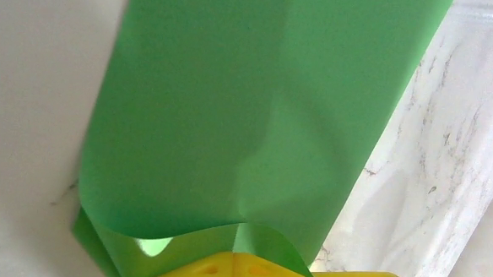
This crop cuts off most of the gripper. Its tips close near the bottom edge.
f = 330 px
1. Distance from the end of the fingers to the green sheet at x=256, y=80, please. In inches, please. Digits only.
2.1
